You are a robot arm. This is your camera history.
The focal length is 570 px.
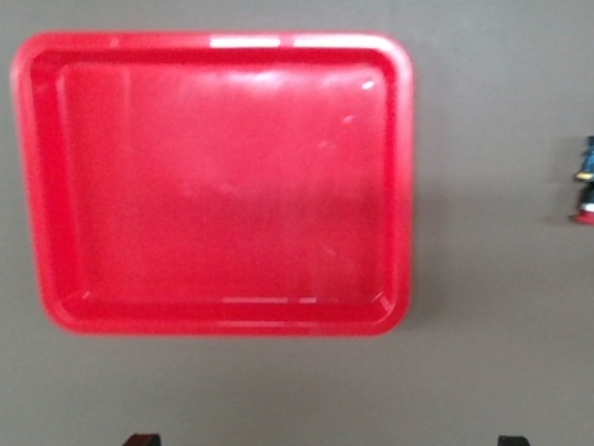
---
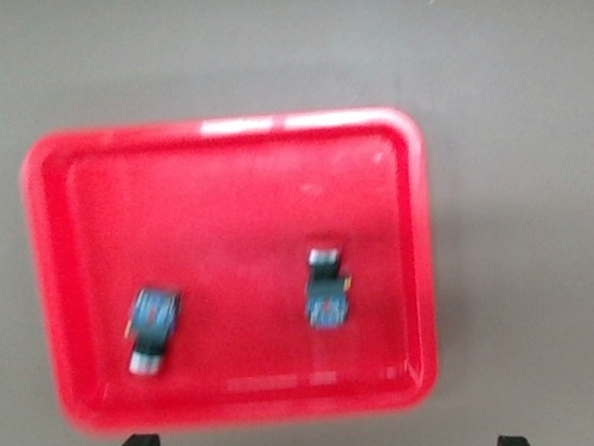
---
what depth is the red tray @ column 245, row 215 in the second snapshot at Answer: The camera is 50.5 cm from the red tray @ column 245, row 215 in the second snapshot.
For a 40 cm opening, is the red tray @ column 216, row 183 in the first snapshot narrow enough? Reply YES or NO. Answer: YES
